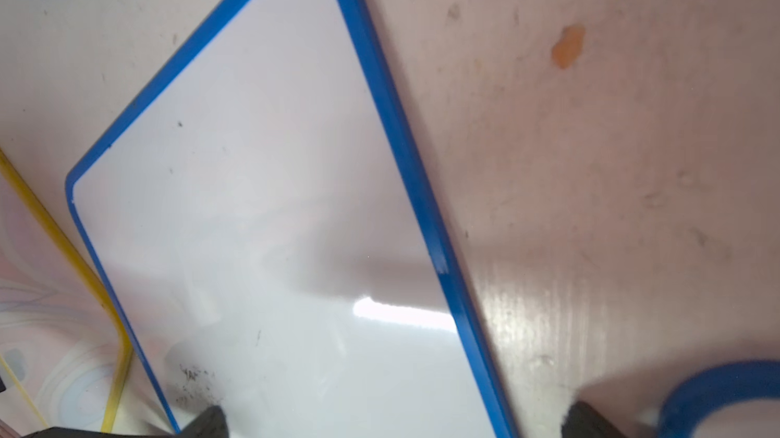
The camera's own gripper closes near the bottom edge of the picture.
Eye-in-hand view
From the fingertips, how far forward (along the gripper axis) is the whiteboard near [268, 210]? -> 58 mm.
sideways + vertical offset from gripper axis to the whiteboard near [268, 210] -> 51 mm to the left, 33 mm up.
